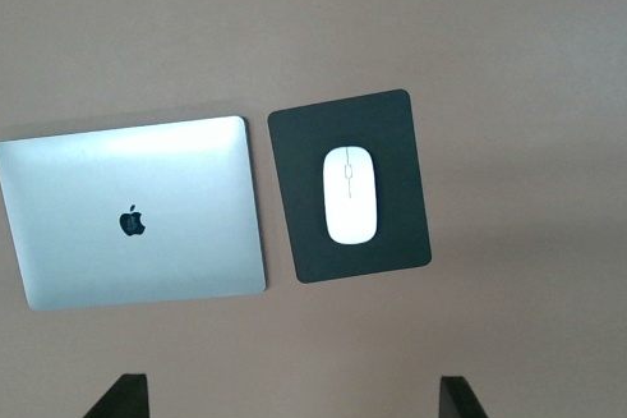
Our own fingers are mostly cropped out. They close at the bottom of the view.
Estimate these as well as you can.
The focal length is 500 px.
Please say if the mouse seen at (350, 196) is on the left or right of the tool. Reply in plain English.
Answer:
To line up with the mouse seen at (350, 196), the gripper must shift right.
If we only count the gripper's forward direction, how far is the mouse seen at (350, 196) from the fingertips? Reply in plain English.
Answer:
Ignoring sideways offset, the mouse seen at (350, 196) is ahead of the fingertips along the approach axis by 0.406 m.
